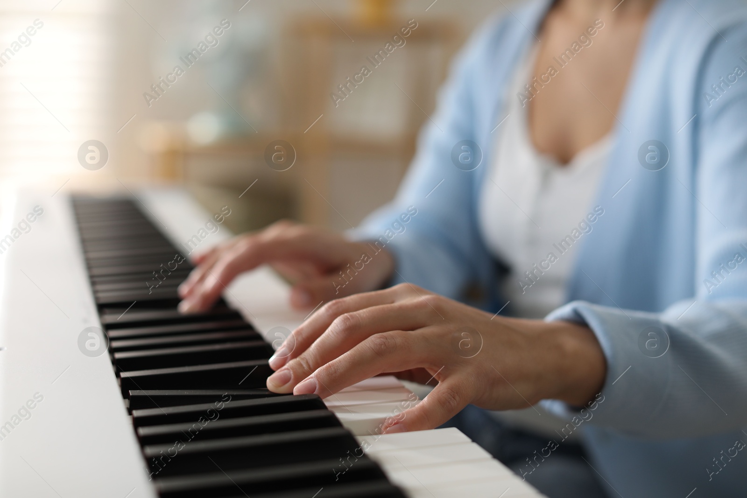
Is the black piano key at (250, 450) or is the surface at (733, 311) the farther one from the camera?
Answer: the surface at (733, 311)
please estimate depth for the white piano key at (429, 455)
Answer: 16.8 in
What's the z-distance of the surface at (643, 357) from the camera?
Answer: 21.0 in
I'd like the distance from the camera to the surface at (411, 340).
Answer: 19.1 in
